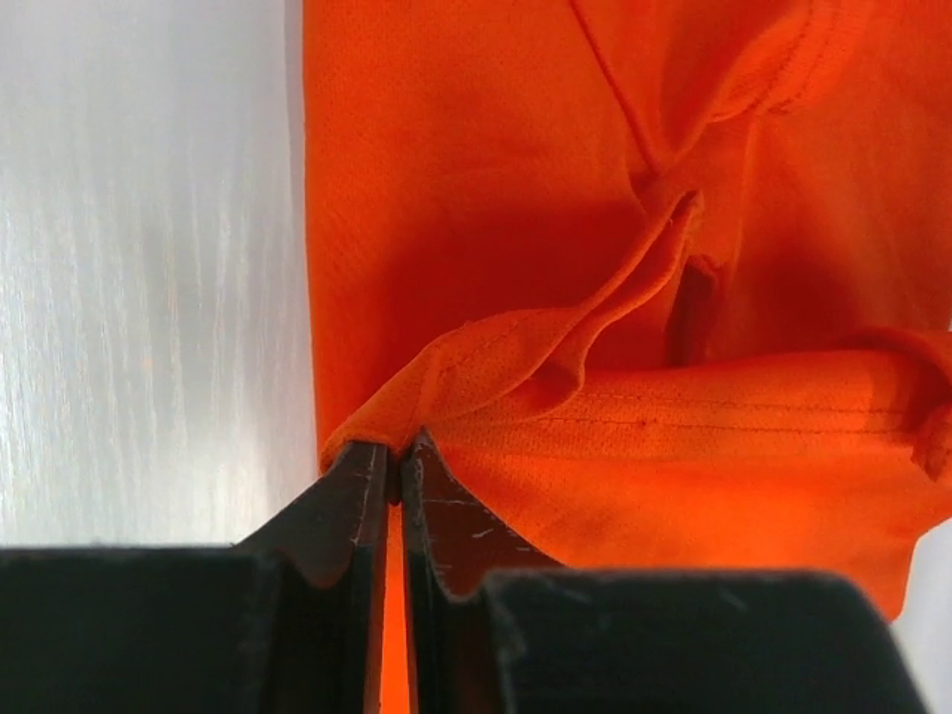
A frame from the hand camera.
Is the orange cloth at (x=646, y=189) located on the left relative to the gripper in this image? (yes/no) Answer: no
In the direction the gripper is pointing, how far off is the orange cloth? Use m. Answer: 0.072 m forward.
